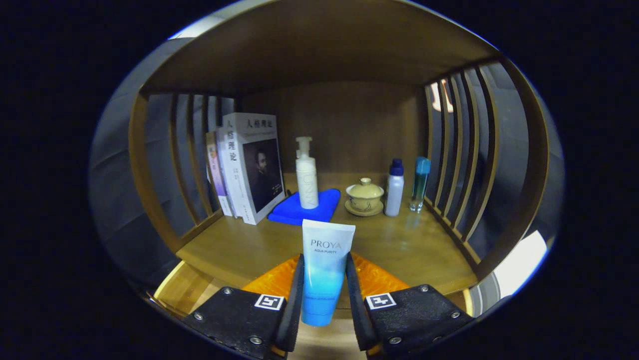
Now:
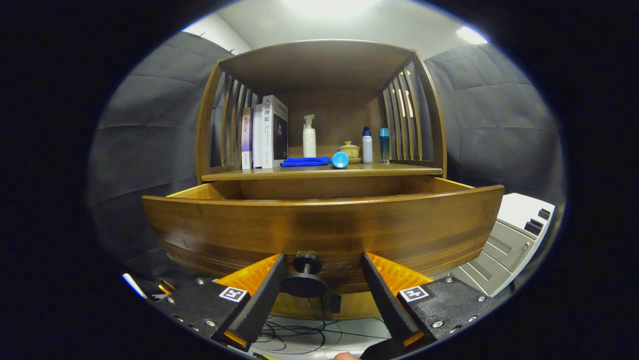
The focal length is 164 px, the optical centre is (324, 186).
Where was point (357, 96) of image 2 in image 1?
[384, 94]
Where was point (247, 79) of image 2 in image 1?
[202, 86]
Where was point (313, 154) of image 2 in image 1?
[313, 199]
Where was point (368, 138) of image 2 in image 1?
[398, 180]
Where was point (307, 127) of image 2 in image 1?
[302, 156]
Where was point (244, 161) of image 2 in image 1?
[225, 208]
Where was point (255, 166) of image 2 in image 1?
[238, 216]
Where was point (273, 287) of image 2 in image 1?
on the gripper
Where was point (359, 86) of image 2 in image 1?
[388, 79]
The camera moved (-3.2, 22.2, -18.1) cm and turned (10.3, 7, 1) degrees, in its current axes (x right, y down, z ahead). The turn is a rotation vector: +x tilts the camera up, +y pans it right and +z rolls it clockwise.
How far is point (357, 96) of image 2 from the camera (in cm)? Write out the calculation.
Same point in image 1: (384, 94)
Lens distortion: too large to triangulate
Estimated depth ≈ 57.5 cm
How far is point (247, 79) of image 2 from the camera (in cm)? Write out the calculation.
Same point in image 1: (202, 86)
Lens distortion: too large to triangulate
Estimated depth ≈ 40.8 cm
